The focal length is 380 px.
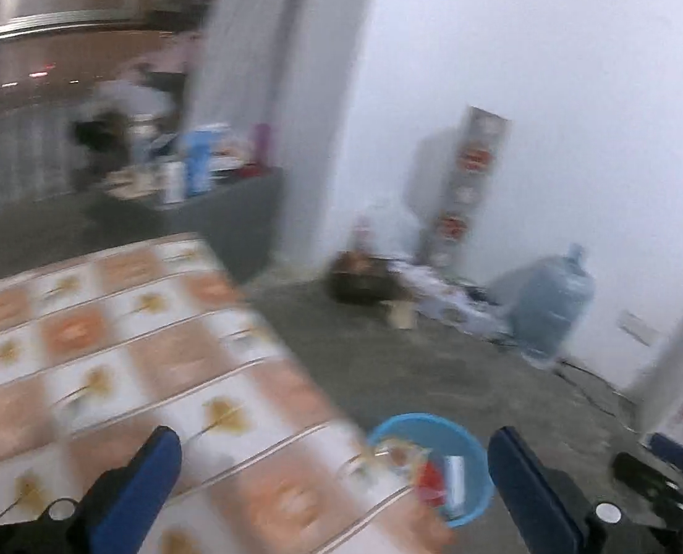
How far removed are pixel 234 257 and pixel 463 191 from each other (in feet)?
2.961

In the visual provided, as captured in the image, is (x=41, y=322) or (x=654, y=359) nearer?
(x=41, y=322)

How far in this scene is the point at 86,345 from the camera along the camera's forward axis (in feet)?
1.178

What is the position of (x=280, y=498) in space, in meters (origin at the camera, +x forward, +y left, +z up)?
(0.271, 0.050, -0.180)

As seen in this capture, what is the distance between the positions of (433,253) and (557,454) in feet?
3.091

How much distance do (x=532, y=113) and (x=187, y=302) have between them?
4.774 feet

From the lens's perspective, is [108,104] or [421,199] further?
[421,199]

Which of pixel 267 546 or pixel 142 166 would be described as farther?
pixel 142 166

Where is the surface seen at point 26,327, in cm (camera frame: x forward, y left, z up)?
(35.2, 39.2, -4.7)

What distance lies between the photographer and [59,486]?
0.712 feet

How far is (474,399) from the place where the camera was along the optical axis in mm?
1116

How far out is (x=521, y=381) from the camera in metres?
1.241

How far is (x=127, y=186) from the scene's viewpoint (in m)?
0.967

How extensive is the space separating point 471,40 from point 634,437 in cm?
176.8

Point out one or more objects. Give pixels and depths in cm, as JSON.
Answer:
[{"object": "basin", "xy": [465, 516], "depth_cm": 56.1}, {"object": "checked tablecloth", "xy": [81, 374], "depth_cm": 32.5}]

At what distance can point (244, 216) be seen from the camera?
3.956 feet

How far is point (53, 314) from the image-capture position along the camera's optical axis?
1.265 feet

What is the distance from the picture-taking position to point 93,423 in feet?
0.924
